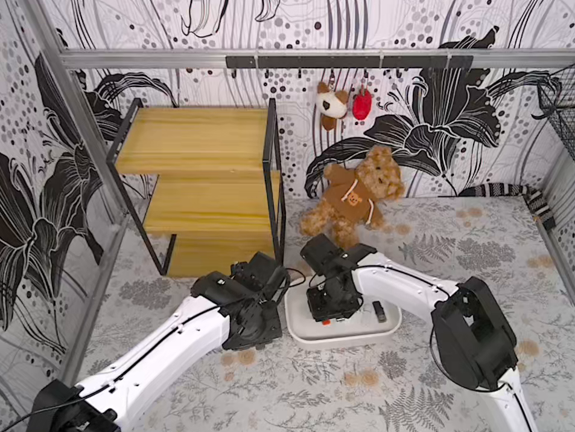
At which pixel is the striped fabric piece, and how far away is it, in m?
(535, 197), 1.234 m
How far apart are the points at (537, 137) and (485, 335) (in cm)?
73.9
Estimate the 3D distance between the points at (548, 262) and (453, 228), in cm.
24.2
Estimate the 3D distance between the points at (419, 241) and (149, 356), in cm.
81.8
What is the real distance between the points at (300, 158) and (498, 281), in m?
0.588
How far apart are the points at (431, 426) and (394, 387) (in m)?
0.098
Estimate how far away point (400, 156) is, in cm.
116.6
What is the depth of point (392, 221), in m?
1.189
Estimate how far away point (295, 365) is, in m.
0.931
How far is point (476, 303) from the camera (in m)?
0.592
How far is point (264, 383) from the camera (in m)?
0.906
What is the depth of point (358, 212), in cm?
113.1
